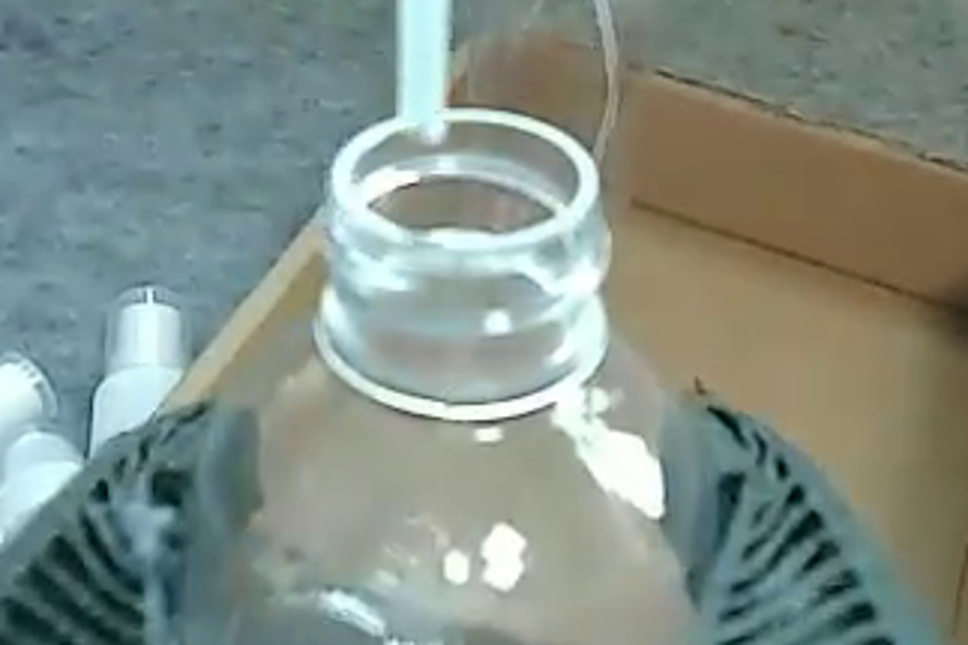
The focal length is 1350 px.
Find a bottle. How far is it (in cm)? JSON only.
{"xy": [439, 619], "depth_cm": 10.5}
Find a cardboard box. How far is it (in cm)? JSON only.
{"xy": [882, 298], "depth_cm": 33.5}
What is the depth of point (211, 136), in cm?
36.7
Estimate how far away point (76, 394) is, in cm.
29.5
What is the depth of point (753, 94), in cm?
40.4
